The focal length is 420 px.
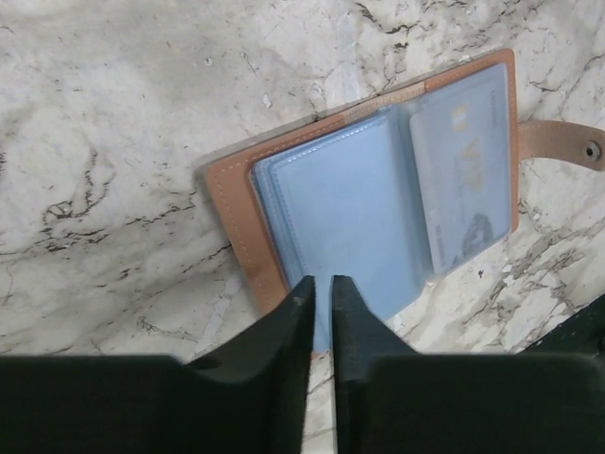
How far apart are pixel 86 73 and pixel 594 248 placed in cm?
33.9

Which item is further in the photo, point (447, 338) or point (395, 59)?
point (447, 338)

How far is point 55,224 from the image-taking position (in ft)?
0.456

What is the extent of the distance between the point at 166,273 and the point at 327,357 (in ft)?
0.327

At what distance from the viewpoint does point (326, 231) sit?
16.9 centimetres

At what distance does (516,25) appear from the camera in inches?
7.62

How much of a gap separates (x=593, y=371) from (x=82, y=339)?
0.161 meters

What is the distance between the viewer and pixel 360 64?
165 mm

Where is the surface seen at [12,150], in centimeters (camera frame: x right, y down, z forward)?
(-8.3, -2.2, 12.8)

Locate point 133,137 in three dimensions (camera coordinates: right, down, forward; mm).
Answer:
(-54, -29, 140)

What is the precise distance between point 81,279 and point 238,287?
0.182 feet

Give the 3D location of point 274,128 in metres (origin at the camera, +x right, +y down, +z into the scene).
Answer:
(-0.010, -0.037, 0.159)

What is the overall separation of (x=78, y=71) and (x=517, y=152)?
20.3cm

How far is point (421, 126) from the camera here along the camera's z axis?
0.173 meters

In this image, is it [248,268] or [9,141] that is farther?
[248,268]

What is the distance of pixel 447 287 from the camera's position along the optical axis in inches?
9.21

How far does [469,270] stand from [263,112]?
0.512 feet

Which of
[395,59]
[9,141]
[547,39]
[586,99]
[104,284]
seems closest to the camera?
[9,141]

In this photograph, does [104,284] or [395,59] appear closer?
[104,284]

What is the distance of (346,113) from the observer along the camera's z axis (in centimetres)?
16.7

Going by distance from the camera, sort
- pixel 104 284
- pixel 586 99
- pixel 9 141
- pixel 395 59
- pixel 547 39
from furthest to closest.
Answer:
1. pixel 586 99
2. pixel 547 39
3. pixel 395 59
4. pixel 104 284
5. pixel 9 141

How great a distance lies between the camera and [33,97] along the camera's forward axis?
126 mm

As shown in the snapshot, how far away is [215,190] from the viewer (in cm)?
15.1
